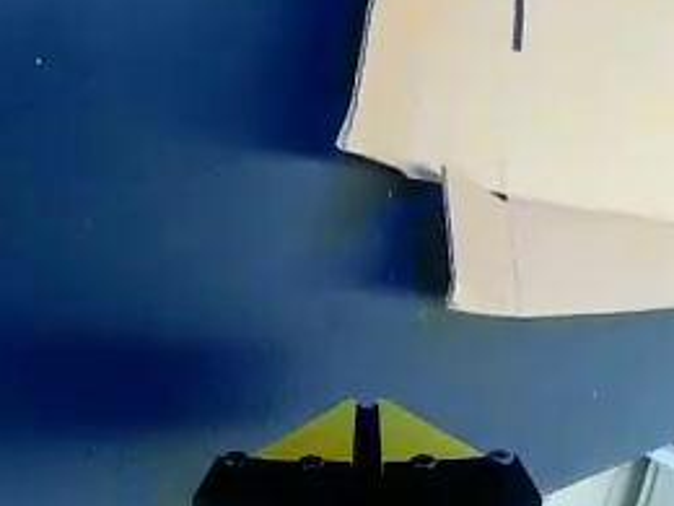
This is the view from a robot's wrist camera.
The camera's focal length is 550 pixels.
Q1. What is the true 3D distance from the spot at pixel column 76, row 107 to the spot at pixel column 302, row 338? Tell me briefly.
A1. It's about 81 mm.

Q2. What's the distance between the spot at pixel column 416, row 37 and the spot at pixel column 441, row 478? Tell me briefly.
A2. Roughly 105 mm in a straight line.

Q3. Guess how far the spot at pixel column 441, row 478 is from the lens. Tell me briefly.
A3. 89 mm or so.

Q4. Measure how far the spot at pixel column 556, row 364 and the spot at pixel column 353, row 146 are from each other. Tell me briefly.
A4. I'd say 131 mm.

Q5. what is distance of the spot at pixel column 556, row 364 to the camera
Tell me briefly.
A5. The depth is 188 mm.

